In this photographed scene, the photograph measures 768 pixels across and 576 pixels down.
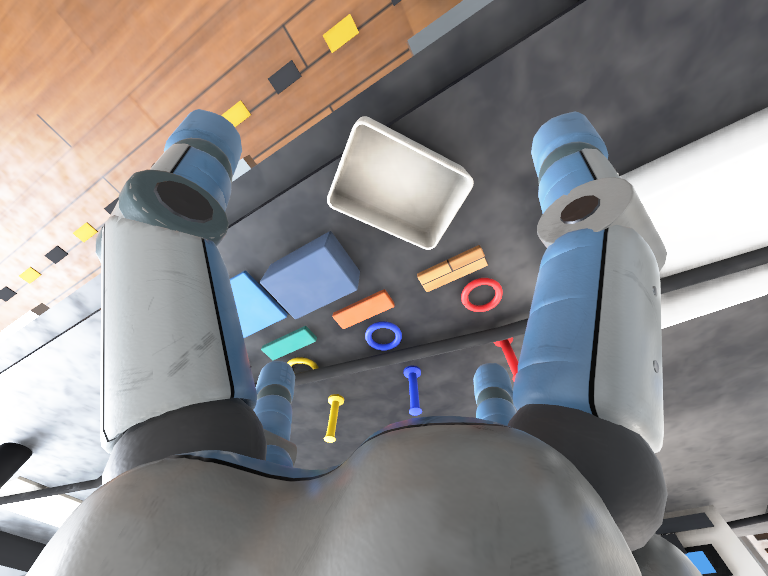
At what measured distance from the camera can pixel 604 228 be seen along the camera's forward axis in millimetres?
65

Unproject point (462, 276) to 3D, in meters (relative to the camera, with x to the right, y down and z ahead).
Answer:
(0.105, -0.015, 0.411)

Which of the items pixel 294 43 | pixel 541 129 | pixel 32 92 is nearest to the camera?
pixel 541 129

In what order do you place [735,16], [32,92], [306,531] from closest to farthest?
1. [306,531]
2. [735,16]
3. [32,92]

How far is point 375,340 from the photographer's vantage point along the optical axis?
0.492 metres

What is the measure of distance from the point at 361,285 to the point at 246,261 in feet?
0.517

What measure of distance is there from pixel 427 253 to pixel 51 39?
141.7 centimetres

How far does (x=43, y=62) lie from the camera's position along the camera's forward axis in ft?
3.227

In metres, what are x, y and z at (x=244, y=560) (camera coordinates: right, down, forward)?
(-0.015, 0.029, 0.033)

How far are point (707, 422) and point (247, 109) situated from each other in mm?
1480

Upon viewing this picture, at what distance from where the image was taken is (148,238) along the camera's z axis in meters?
0.061

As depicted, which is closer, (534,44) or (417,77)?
(534,44)

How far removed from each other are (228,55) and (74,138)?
67.1 cm

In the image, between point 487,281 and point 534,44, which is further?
point 487,281

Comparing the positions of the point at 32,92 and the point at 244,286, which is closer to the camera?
the point at 244,286

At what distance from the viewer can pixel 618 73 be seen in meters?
0.292

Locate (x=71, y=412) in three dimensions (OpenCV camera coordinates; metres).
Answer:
(-0.622, 0.248, 0.611)

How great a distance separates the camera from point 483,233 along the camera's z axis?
38.6cm

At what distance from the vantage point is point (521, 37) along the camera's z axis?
0.301 meters

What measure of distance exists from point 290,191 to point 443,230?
18.3 centimetres

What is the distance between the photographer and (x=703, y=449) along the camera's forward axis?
2.178 ft

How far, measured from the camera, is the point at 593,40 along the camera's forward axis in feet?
0.914

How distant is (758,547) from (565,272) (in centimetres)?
405.5
